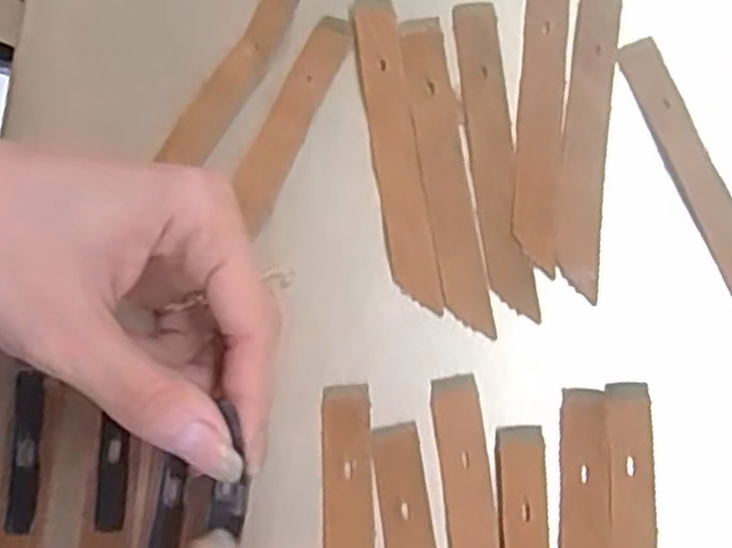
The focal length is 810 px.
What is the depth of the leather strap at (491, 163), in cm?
30.6
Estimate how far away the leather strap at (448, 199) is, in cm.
30.4
